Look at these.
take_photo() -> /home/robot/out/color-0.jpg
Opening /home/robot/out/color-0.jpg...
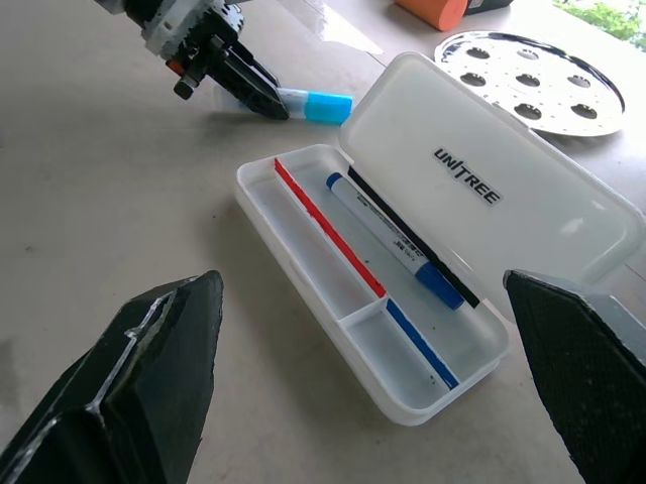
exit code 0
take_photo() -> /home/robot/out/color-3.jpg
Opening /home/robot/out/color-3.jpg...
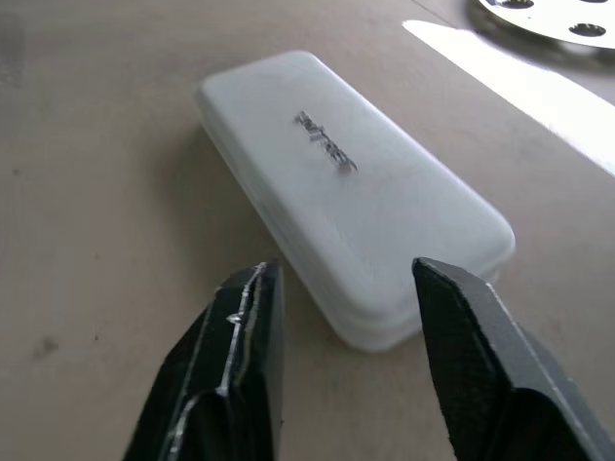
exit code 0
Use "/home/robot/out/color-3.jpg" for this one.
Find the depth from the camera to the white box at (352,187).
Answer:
The white box at (352,187) is at a depth of 170 millimetres.
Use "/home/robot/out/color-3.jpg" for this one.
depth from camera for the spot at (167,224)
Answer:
Seen from the camera, the spot at (167,224) lies at a depth of 201 millimetres.
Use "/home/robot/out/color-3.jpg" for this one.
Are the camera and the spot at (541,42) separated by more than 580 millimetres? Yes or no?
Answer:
no
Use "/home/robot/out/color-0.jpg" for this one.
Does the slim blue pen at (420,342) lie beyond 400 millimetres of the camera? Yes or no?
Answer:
no
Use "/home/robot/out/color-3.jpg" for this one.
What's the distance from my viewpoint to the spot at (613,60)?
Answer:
From the look of it, the spot at (613,60) is 266 millimetres from the camera.
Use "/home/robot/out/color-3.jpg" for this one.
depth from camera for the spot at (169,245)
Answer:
The picture puts the spot at (169,245) at a depth of 192 millimetres.
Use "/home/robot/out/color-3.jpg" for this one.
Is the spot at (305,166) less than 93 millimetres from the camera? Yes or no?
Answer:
no
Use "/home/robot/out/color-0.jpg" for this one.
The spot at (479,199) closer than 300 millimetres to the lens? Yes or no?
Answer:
yes
